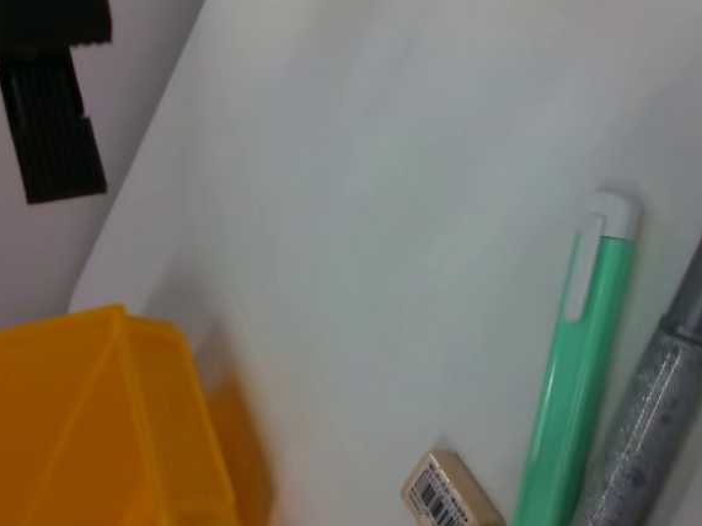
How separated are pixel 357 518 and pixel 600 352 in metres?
0.129

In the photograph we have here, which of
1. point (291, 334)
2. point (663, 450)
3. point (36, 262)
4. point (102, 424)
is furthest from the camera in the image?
point (36, 262)

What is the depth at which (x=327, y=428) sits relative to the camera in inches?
12.30

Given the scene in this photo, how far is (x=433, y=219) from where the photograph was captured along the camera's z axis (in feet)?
0.931

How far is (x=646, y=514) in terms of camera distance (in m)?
0.188

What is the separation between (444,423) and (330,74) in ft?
0.612

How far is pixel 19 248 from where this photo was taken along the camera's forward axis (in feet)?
2.058

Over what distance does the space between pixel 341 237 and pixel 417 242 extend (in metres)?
0.052

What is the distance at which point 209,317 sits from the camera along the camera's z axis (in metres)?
0.423

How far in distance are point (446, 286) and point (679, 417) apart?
0.334ft

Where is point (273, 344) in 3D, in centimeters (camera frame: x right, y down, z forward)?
(-3.8, 4.0, 36.1)

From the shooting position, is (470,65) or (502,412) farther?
(470,65)

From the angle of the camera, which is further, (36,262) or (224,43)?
(36,262)

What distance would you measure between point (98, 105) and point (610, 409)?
1.600 feet

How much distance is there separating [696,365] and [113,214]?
501 millimetres

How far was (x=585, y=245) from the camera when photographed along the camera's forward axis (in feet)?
0.701

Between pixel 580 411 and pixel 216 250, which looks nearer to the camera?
pixel 580 411

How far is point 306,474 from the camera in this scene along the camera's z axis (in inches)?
12.53

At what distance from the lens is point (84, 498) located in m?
0.425

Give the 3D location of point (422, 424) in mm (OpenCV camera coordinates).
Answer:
(25, 58, 267)

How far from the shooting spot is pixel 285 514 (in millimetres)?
326

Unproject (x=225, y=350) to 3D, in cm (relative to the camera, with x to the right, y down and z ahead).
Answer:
(-6.7, 4.7, 40.0)

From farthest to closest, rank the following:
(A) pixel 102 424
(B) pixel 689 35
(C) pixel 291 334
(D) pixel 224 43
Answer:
(D) pixel 224 43
(A) pixel 102 424
(C) pixel 291 334
(B) pixel 689 35
